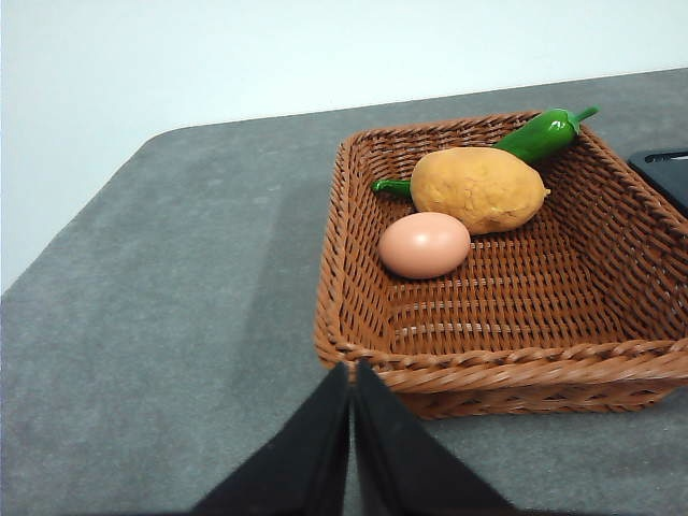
* **front-most of the egg at (424,245), the green pepper at (542,137):** The egg
* **the orange lumpy fruit at (477,189) distance from viewpoint:** 326 mm
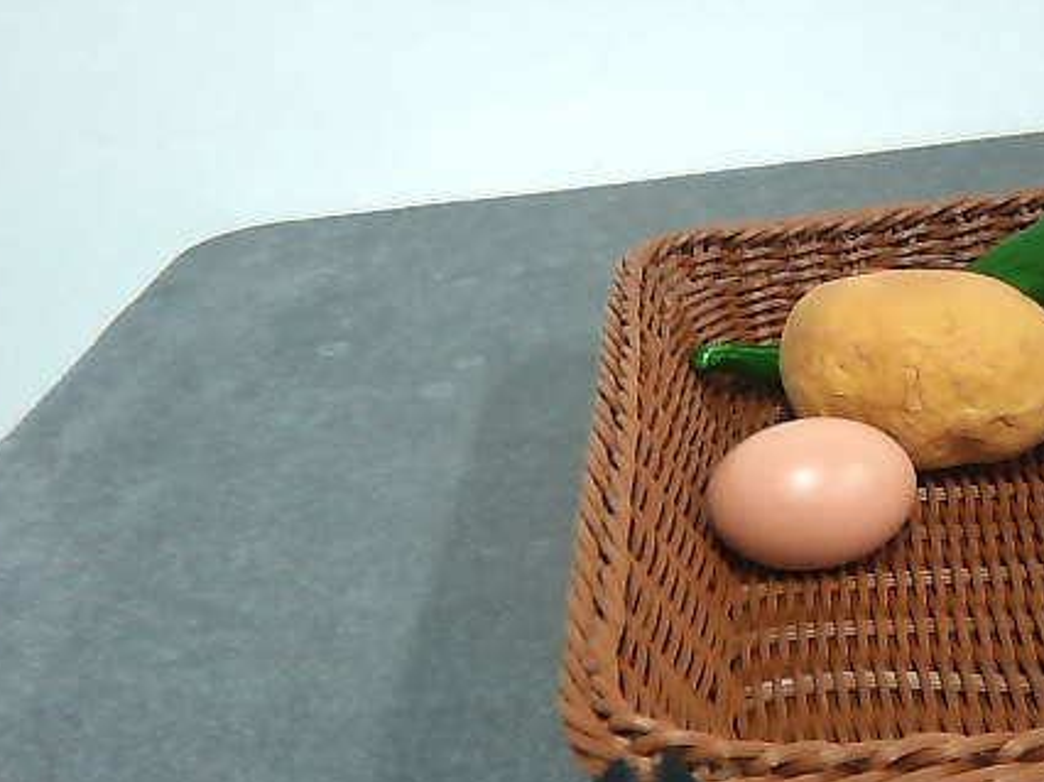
* **front-most of the pale egg at (812,491), the wicker basket at (949,780):** The wicker basket
* **the orange lumpy fruit at (934,366) distance from viewpoint:** 326 mm
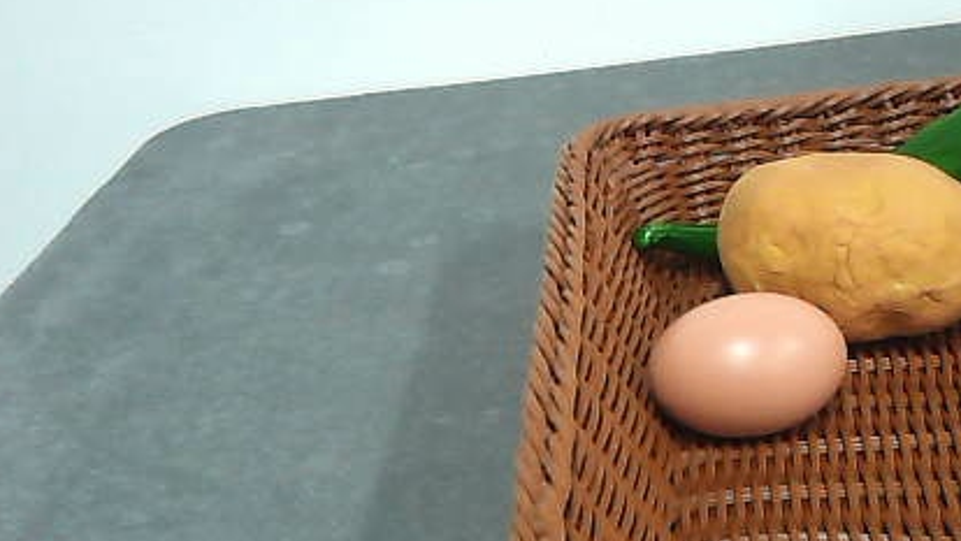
* **front-most of the pale egg at (746,363), the wicker basket at (600,509):** The wicker basket
